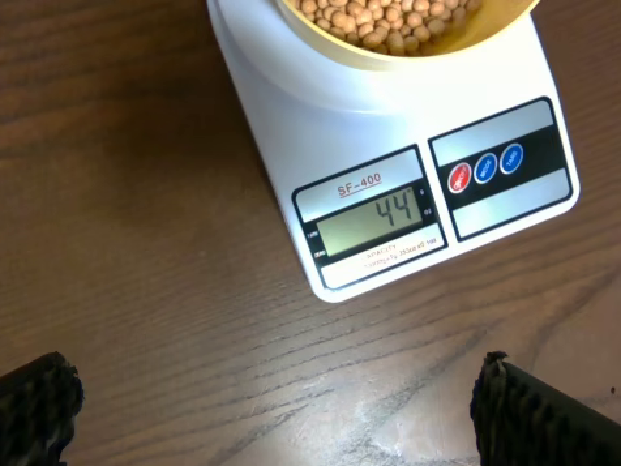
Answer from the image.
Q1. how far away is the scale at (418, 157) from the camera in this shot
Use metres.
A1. 0.210 metres.

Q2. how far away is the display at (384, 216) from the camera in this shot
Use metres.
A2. 0.212 metres.

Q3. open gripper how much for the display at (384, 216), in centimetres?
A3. 1.8 centimetres.

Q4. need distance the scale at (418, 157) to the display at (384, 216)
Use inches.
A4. 1.3 inches.

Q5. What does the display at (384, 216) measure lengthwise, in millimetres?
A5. 51 millimetres.

